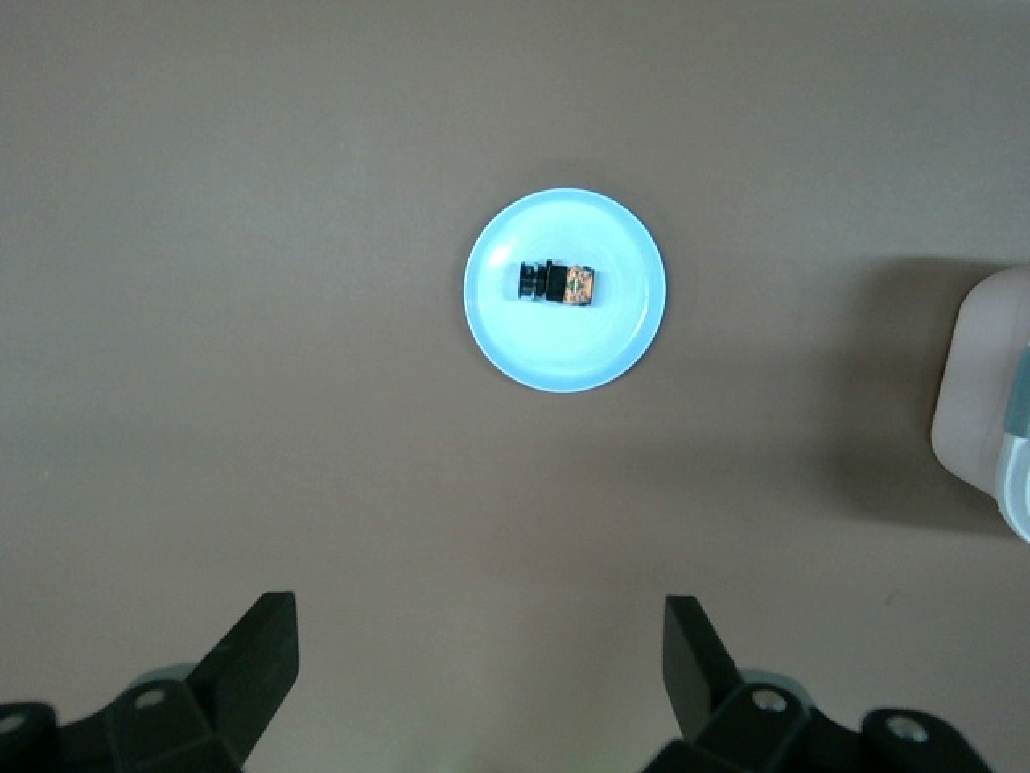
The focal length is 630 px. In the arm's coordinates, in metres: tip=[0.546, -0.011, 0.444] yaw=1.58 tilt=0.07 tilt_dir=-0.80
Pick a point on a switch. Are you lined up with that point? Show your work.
Switch: pixel (560, 282)
Where the gripper would land: (532, 394)
Gap right in the picture ≈ 0.029 m
Gap up in the picture ≈ 0.107 m
Picture right, in the arm's axes = (cos(yaw), sin(yaw)) = (cos(1.58), sin(1.58)) = (-0.009, 1.000)
Picture up, in the arm's axes = (-sin(yaw), cos(yaw)) = (-1.000, -0.009)
Move = gap right × picture right + gap up × picture up = 0.029 × (-0.009, 1.000) + 0.107 × (-1.000, -0.009) = (-0.107, 0.028) m
Goal = tip + move = (0.546, -0.011) + (-0.107, 0.028) = (0.439, 0.017) m
Length of the move = √((-0.107)² + 0.028²) = 0.111 m
Lined up (within 0.02 m)? 0.111 ≥ 0.02, so no
